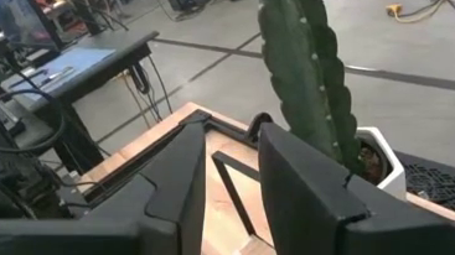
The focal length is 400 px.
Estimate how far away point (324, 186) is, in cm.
6.9
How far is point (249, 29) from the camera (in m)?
4.001
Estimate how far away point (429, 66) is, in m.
2.320
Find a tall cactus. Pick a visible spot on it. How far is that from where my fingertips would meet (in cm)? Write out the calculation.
Where the fingertips would meet: pixel (231, 138), depth: about 10.9 cm
Tall cactus: pixel (293, 5), depth: about 35.2 cm
Forward = object depth - fingertip depth = 35.2 - 10.9 = 24.3 cm
Right of the fingertips: about 7.8 cm
Down from the fingertips: about -7.6 cm
Distance = sqrt(forward^2 + right^2 + down^2) = sqrt(24.3^2 + 7.8^2 + (-7.6)^2) = 26.6 cm
